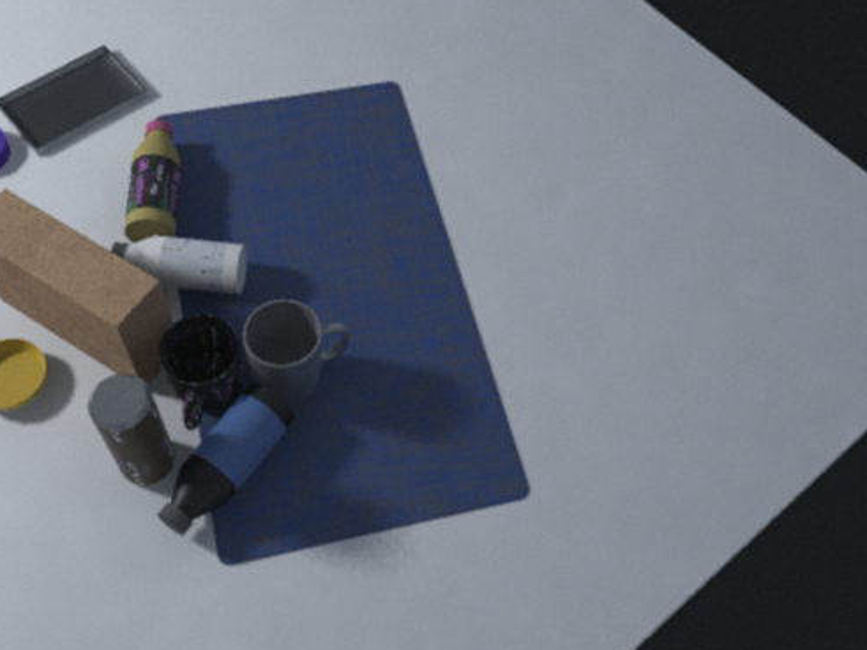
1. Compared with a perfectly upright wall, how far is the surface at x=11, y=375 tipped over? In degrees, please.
approximately 90 degrees
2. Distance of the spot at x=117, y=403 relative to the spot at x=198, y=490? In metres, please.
approximately 0.11m
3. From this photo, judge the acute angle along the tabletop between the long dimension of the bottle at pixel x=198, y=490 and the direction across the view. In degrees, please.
approximately 57 degrees
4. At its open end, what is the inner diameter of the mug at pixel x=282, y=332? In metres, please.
approximately 0.07m
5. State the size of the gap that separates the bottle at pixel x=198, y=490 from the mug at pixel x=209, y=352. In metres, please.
approximately 0.01m
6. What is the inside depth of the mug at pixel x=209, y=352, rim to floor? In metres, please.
approximately 0.06m
